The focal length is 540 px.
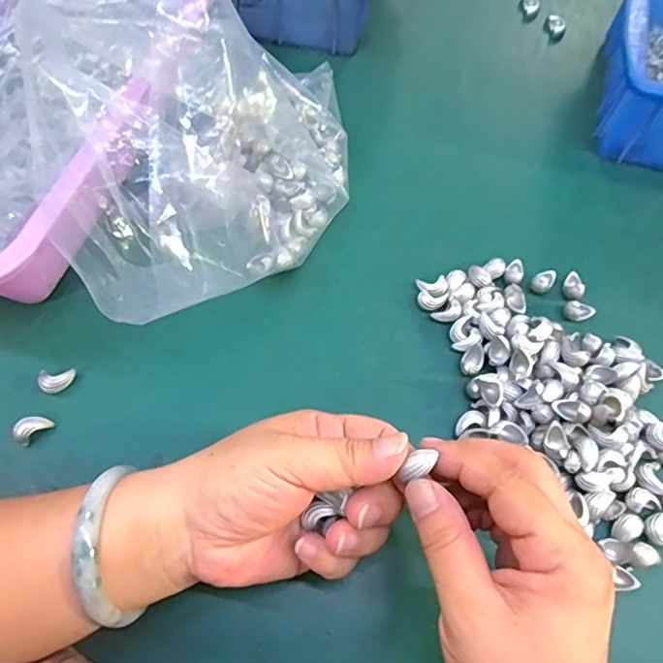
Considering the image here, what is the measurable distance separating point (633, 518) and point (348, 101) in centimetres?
35.0

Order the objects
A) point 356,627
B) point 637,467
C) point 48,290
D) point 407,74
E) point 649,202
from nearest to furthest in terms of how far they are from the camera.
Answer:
point 356,627
point 637,467
point 48,290
point 649,202
point 407,74

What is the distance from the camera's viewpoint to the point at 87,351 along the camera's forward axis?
33.5 centimetres

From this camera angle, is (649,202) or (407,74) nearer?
(649,202)

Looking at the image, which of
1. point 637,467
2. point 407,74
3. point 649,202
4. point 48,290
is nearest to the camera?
point 637,467

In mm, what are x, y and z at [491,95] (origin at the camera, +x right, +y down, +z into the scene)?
(134, -198, 455)

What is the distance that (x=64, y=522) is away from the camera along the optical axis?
230mm

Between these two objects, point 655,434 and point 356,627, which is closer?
point 356,627

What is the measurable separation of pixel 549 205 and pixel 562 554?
282mm

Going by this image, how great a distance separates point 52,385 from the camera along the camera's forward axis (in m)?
0.317

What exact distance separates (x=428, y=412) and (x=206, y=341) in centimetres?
14.4

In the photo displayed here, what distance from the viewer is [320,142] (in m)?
0.402

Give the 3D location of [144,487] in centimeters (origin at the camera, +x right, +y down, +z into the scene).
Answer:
(-8.2, 6.8, 23.8)

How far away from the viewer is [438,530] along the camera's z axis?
0.215 m

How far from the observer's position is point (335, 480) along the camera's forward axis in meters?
0.226

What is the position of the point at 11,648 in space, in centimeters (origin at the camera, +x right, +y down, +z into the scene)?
(-13.1, 13.0, 22.3)

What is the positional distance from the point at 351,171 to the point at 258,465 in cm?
25.1

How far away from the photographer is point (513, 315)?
349mm

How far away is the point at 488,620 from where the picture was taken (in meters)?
0.193

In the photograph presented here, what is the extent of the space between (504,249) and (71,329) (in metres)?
0.294

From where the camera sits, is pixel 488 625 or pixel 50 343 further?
pixel 50 343

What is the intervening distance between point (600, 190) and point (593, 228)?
0.037 meters

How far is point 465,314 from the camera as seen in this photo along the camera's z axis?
0.346 metres
